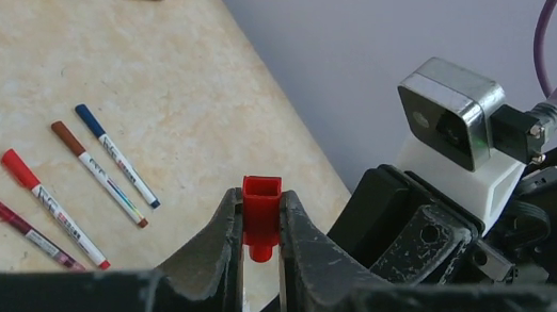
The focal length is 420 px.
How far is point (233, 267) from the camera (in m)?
0.088
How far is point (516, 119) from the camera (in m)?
0.164
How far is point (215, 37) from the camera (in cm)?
73.3
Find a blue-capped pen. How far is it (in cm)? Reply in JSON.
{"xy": [81, 109], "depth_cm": 45.4}
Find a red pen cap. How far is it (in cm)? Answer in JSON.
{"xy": [11, 158], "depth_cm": 37.2}
